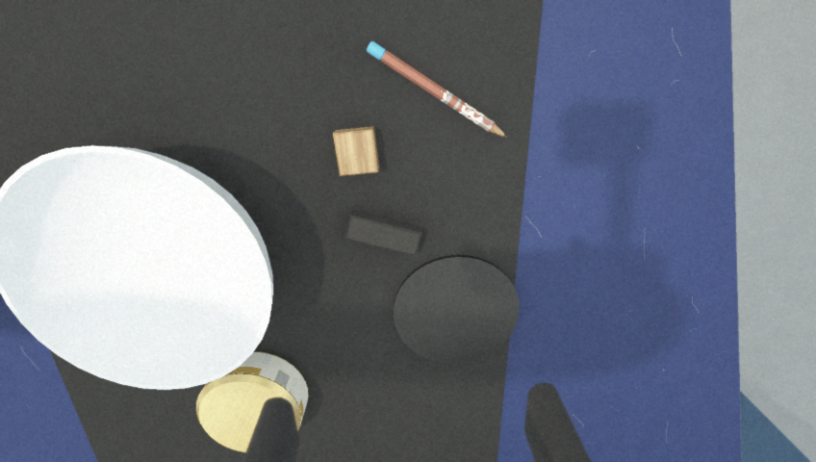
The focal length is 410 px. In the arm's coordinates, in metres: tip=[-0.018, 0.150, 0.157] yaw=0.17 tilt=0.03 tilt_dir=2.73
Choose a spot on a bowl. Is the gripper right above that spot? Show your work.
Bowl: at (133, 267)
Spot straight below the gripper: (408, 198)
Offset right in the picture ~ -0.210 m
Offset up in the picture ~ -0.044 m
Picture right, in the arm's axes = (cos(yaw), sin(yaw)) = (cos(0.17), sin(0.17)) = (0.986, 0.169)
Picture up, in the arm's axes = (-sin(yaw), cos(yaw)) = (-0.169, 0.986)
Move = offset right * picture right + offset up * picture up = -0.210 * (0.986, 0.169) + (-0.044) * (-0.169, 0.986) = (-0.200, -0.079) m
Goal = tip + move = (-0.018, 0.150) + (-0.200, -0.079) = (-0.218, 0.071) m
Distance to move = sqrt((-0.200)**2 + (-0.079)**2) = 0.215 m
Lined up (within 0.02 m)? 0.215 >= 0.02, so no
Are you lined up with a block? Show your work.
Block: at (356, 150)
Spot straight below the gripper: (408, 198)
Offset right in the picture ~ -0.033 m
Offset up in the picture ~ 0.040 m
Picture right, in the arm's axes = (cos(yaw), sin(yaw)) = (cos(0.17), sin(0.17)) = (0.986, 0.169)
Picture up, in the arm's axes = (-sin(yaw), cos(yaw)) = (-0.169, 0.986)
Move = offset right * picture right + offset up * picture up = -0.033 * (0.986, 0.169) + 0.040 * (-0.169, 0.986) = (-0.039, 0.034) m
Goal = tip + move = (-0.018, 0.150) + (-0.039, 0.034) = (-0.057, 0.184) m
Distance to move = sqrt((-0.039)**2 + 0.034**2) = 0.052 m
Lined up (within 0.02 m)? 0.052 >= 0.02, so no
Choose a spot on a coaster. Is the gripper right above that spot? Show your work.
Coaster: at (456, 309)
Spot straight below the gripper: (408, 198)
Offset right in the picture ~ 0.036 m
Offset up in the picture ~ -0.093 m
Picture right, in the arm's axes = (cos(yaw), sin(yaw)) = (cos(0.17), sin(0.17)) = (0.986, 0.169)
Picture up, in the arm's axes = (-sin(yaw), cos(yaw)) = (-0.169, 0.986)
Move = offset right * picture right + offset up * picture up = 0.036 * (0.986, 0.169) + (-0.093) * (-0.169, 0.986) = (0.051, -0.086) m
Goal = tip + move = (-0.018, 0.150) + (0.051, -0.086) = (0.033, 0.064) m
Distance to move = sqrt(0.051**2 + (-0.086)**2) = 0.100 m
Lined up (within 0.02 m)? 0.100 >= 0.02, so no
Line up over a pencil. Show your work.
Pencil: at (433, 88)
Spot straight below the gripper: (408, 198)
Offset right in the picture ~ 0.019 m
Offset up in the picture ~ 0.076 m
Picture right, in the arm's axes = (cos(yaw), sin(yaw)) = (cos(0.17), sin(0.17)) = (0.986, 0.169)
Picture up, in the arm's axes = (-sin(yaw), cos(yaw)) = (-0.169, 0.986)
Move = offset right * picture right + offset up * picture up = 0.019 * (0.986, 0.169) + 0.076 * (-0.169, 0.986) = (0.006, 0.078) m
Goal = tip + move = (-0.018, 0.150) + (0.006, 0.078) = (-0.012, 0.228) m
Distance to move = sqrt(0.006**2 + 0.078**2) = 0.078 m
Already lined up (within 0.02 m)? 0.078 >= 0.02, so no
